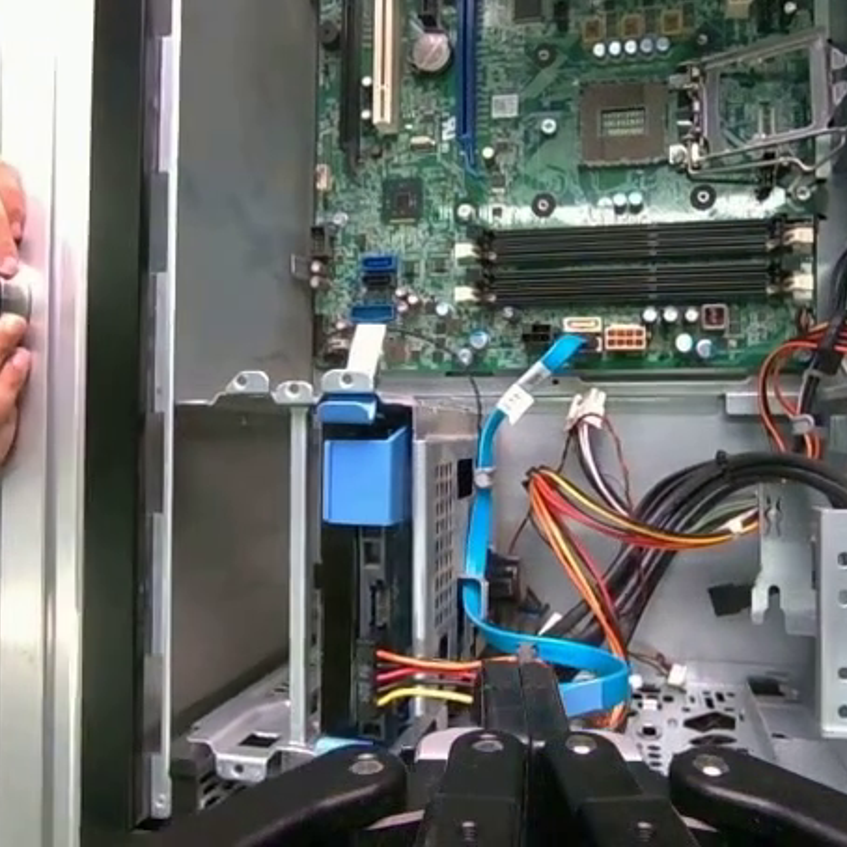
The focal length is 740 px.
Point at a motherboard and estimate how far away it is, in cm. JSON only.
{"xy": [566, 146], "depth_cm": 35.7}
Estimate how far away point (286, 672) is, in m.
0.31
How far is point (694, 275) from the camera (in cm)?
33.8
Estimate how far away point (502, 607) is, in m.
0.34
